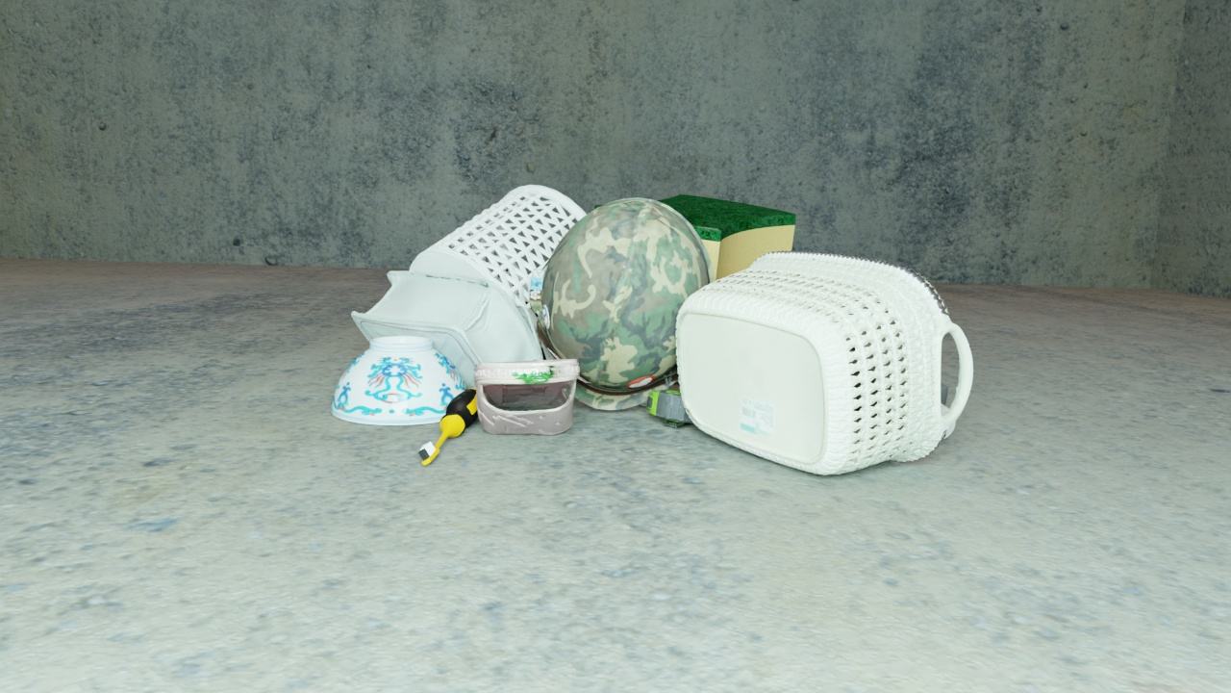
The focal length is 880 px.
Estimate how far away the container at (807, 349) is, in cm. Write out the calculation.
Opposite edges: (676, 362), (973, 362)
Physical span parallel to the image plane ≈ 26.8 cm
Apparent span = 973 - 676 = 297 px
Distance from the camera = focal length · physical span / apparent span = 880 · 26.8 / 297 = 79.4 cm
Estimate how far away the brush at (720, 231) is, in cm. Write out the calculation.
Opposite edges: (660, 201), (796, 220)
Physical span parallel to the image plane ≈ 18.9 cm
Apparent span = √((796 - 660)² + (220 - 201)²) = 137 px
Distance from the camera = focal length · physical span / apparent span = 880 · 18.9 / 137 = 121.4 cm
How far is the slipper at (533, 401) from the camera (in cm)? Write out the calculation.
Opposite edges: (475, 397), (574, 397)
Physical span parallel to the image plane ≈ 9.6 cm
Apparent span = 574 - 475 = 99 px
Distance from the camera = focal length · physical span / apparent span = 880 · 9.6 / 99 = 85.3 cm
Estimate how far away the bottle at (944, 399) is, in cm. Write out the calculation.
Opposite edges: (858, 393), (949, 435)
Physical span parallel to the image plane ≈ 10.7 cm
Apparent span = √((949 - 858)² + (435 - 393)²) = 100 px
Distance from the camera = focal length · physical span / apparent span = 880 · 10.7 / 100 = 94.2 cm
